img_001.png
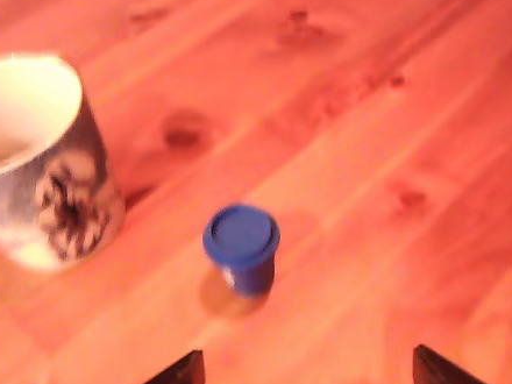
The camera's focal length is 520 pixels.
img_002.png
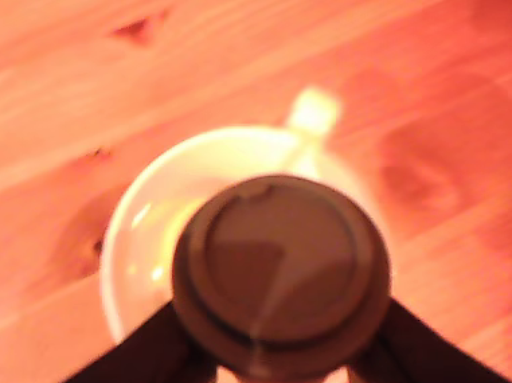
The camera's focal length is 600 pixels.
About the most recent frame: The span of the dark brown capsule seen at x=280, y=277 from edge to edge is 3 cm.
